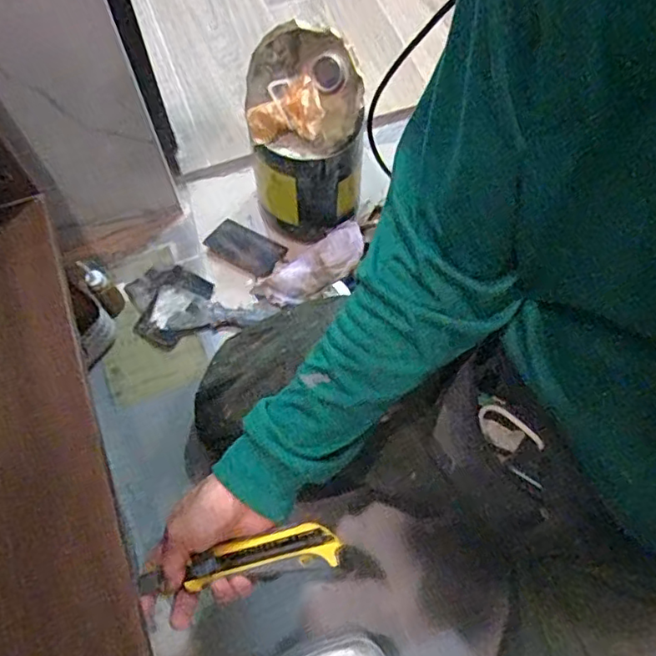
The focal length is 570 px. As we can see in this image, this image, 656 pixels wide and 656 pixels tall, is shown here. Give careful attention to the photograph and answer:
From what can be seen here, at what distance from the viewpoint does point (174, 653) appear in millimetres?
672

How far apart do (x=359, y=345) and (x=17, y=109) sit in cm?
52.1

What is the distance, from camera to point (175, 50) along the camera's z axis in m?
1.041

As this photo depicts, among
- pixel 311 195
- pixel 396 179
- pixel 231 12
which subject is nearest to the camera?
pixel 396 179

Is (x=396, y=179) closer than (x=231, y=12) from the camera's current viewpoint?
Yes

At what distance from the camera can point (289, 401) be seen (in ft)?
1.502

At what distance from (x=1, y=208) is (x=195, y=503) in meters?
0.407

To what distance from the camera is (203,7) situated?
1106mm

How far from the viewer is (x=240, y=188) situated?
0.950 metres

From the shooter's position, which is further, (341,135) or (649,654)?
(341,135)

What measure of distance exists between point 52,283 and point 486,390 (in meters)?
0.537

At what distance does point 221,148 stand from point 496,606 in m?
0.797

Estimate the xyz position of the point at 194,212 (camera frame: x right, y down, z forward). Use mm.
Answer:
(-219, -189, 928)

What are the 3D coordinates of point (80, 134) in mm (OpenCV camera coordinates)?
(-331, -259, 756)

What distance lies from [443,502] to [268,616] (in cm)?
31.3

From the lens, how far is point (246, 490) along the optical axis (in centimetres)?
46.3

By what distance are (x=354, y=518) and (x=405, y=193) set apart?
0.472 m

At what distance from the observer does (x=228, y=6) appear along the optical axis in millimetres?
1125

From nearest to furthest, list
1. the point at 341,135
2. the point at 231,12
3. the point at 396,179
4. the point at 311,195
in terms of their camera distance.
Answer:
1. the point at 396,179
2. the point at 341,135
3. the point at 311,195
4. the point at 231,12

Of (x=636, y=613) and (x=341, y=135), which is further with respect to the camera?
(x=341, y=135)

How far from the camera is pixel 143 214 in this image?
902mm

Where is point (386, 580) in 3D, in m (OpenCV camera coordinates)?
(0.074, 0.317, 0.717)

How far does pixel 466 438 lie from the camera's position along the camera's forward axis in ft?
1.660
